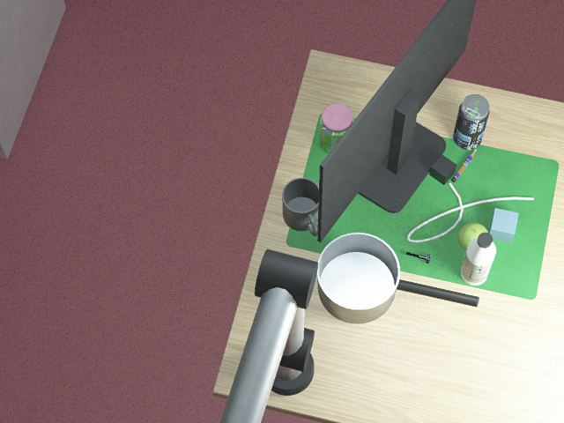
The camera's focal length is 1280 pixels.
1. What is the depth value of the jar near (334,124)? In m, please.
2.73 meters
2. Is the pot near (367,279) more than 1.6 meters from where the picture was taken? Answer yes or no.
Yes
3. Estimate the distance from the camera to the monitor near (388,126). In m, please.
2.60 meters
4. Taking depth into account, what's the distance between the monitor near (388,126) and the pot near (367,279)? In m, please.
0.34 meters
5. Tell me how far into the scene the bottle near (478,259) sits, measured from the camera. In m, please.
2.58 meters
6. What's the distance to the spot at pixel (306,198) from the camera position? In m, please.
2.79 meters
